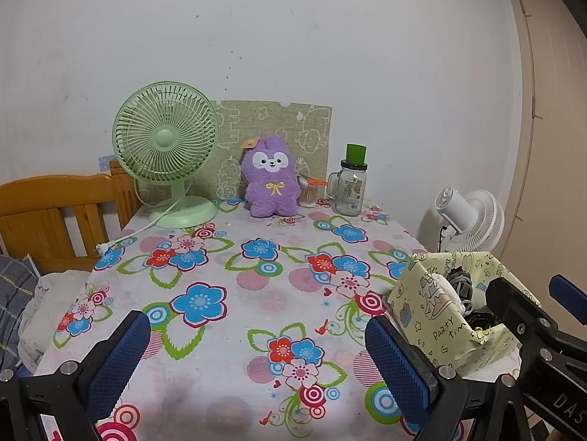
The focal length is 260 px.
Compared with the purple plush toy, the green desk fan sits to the left in the photo.
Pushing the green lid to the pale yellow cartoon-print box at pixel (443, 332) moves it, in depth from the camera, closer
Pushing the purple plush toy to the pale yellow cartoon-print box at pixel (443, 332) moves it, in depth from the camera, closer
